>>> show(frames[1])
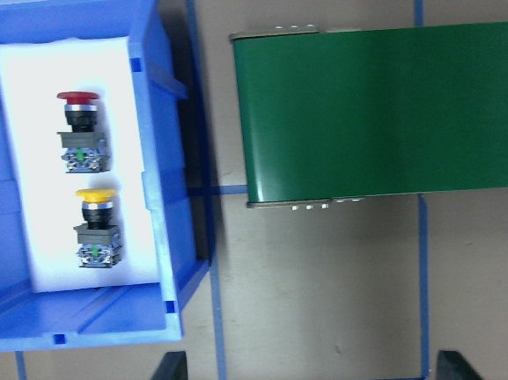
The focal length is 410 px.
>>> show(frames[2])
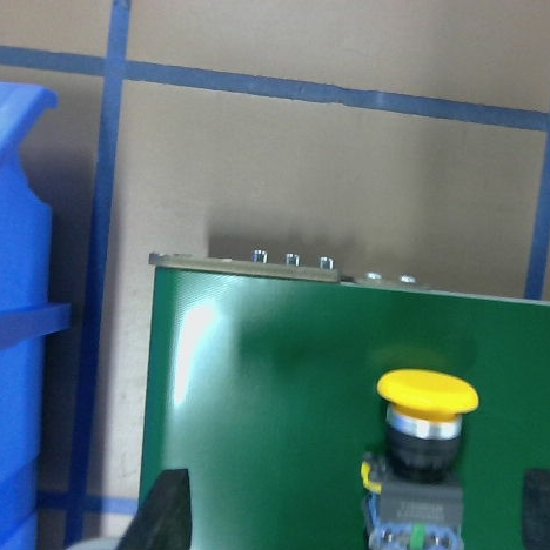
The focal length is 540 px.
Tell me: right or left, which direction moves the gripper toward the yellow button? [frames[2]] right
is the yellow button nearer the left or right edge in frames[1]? left
